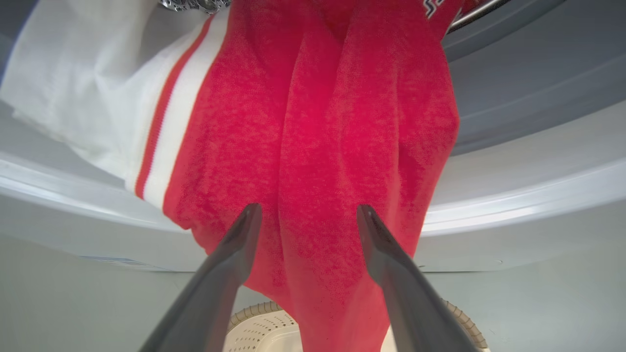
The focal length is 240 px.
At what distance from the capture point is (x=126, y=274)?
1.091 feet

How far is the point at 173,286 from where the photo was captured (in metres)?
0.338

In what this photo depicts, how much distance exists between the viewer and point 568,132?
110 mm

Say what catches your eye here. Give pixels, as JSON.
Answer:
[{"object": "basket", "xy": [258, 332]}, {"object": "clothes", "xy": [313, 122]}]

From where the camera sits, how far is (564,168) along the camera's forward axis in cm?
11.6

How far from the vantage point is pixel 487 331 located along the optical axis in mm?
385
